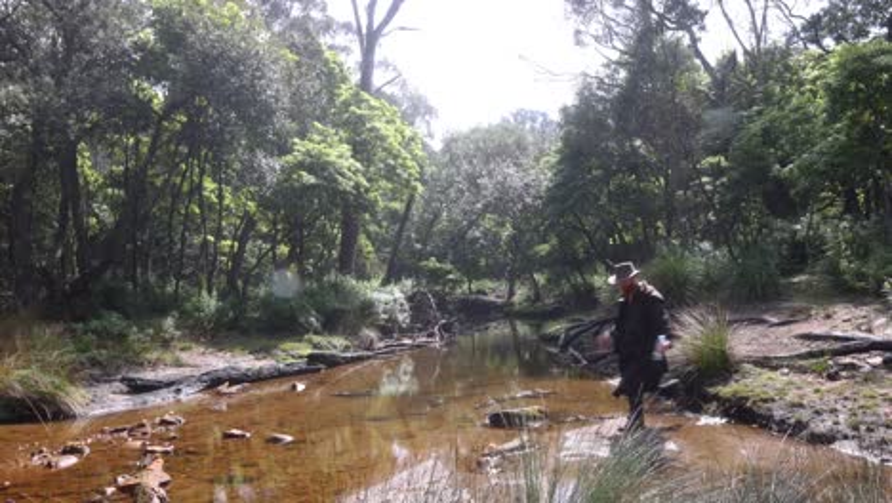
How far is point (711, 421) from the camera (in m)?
8.039
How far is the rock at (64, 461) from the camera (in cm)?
738.5
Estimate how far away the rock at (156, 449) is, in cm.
783.4
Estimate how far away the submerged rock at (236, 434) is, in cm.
862.5
